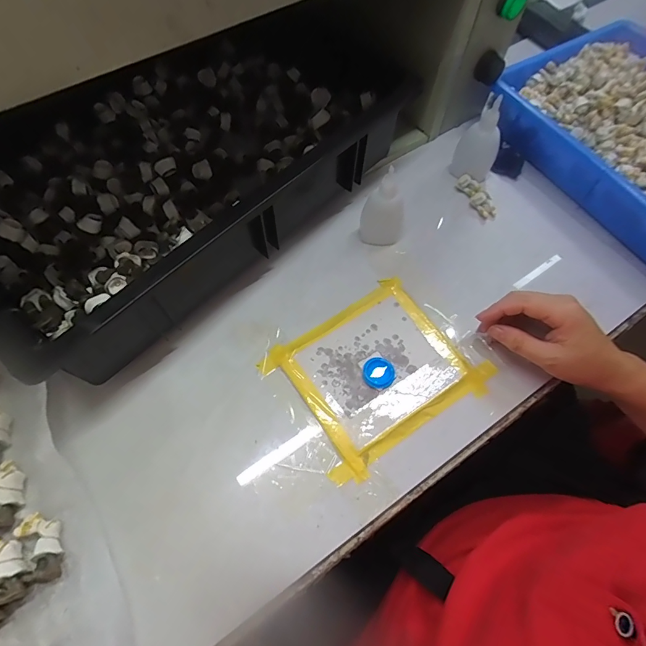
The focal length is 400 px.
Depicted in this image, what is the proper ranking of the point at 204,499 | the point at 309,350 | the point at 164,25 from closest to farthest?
the point at 164,25 < the point at 204,499 < the point at 309,350

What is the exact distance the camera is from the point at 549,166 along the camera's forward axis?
0.476m

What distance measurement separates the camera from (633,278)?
430mm

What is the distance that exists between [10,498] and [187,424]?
0.131m

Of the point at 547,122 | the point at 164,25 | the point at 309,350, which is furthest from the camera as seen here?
the point at 547,122

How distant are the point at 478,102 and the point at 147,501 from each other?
580mm

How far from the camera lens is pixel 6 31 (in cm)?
20.5

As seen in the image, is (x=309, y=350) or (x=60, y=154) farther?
(x=60, y=154)

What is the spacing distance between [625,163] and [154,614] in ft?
2.046

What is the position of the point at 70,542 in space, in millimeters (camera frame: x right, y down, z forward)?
(-190, 165, 299)

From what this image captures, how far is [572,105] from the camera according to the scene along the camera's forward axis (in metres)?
0.463

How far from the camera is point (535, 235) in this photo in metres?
0.459

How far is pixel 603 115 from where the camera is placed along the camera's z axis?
478mm

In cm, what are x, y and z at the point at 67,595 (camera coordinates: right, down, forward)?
(-18.0, 19.2, 28.0)

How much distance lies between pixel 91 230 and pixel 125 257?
0.144 ft

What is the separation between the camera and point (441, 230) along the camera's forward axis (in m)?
0.459

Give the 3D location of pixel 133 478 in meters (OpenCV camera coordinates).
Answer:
(-0.158, 0.130, 0.332)

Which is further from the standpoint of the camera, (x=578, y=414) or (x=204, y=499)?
(x=578, y=414)

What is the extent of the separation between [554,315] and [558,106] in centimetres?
29.4

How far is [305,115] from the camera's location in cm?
47.7

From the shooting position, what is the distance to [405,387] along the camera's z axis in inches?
14.65

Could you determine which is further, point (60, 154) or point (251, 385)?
point (60, 154)

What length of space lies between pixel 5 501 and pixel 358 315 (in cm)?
32.2
